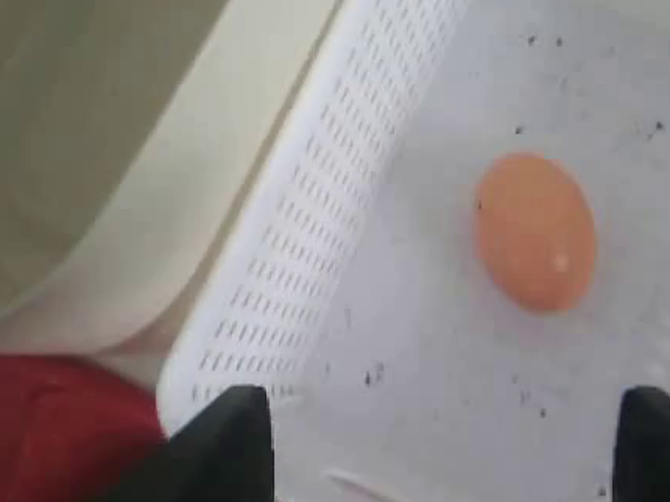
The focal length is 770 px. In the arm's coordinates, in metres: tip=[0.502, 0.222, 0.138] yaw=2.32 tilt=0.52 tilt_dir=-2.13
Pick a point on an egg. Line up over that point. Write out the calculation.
Egg: at (536, 233)
Spot straight below the gripper: (494, 382)
Error right in the picture ≈ 0.014 m
Error up in the picture ≈ 0.054 m
Picture right, in the arm's axes = (cos(yaw), sin(yaw)) = (cos(2.32), sin(2.32)) = (-0.681, 0.732)
Picture up, in the arm's axes = (-sin(yaw), cos(yaw)) = (-0.732, -0.681)
Move = error right * picture right + error up * picture up = 0.014 * (-0.681, 0.732) + 0.054 * (-0.732, -0.681) = (-0.049, -0.027) m
Goal = tip + move = (0.502, 0.222) + (-0.049, -0.027) = (0.453, 0.195) m
Length of the move = sqrt((-0.049)^2 + (-0.027)^2) = 0.056 m
Lined up to begin with (within 0.02 m)? 0.056 >= 0.02, so no
